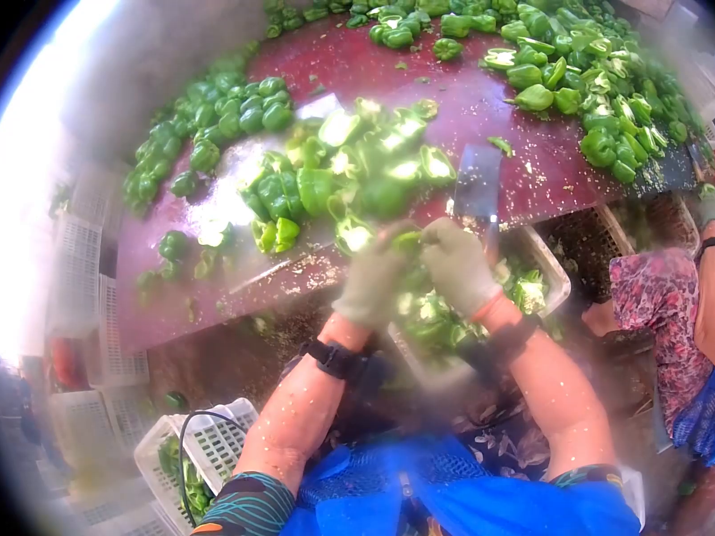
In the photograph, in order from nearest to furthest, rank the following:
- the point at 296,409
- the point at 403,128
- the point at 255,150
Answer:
the point at 296,409, the point at 403,128, the point at 255,150

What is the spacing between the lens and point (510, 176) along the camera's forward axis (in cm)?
46.6

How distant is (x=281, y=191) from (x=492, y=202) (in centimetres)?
40.5

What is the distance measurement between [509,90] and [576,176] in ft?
0.897

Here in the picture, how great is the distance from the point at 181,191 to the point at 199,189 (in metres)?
0.061

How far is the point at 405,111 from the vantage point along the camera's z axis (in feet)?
1.663

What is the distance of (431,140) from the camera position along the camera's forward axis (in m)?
0.530

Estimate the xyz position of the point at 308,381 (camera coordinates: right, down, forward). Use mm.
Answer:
(-56, 125, 284)

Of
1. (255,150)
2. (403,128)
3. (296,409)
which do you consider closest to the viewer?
(296,409)

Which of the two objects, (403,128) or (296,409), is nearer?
(296,409)

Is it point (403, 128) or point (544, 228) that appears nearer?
point (403, 128)

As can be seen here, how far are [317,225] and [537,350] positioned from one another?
1.479 feet

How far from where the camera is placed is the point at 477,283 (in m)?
0.269

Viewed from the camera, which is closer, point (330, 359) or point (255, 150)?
point (330, 359)

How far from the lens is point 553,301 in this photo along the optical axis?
41.7cm

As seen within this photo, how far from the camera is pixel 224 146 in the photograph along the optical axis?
2.240ft

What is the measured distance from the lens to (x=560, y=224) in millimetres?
640

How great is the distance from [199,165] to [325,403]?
2.254 ft

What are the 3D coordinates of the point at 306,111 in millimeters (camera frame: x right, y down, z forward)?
(-141, -408, 628)

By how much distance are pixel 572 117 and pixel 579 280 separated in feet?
1.574

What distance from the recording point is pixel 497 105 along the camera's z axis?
1.630 ft

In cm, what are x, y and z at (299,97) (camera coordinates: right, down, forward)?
(-17.2, -47.8, 65.6)

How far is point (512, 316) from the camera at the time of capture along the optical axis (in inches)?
10.11
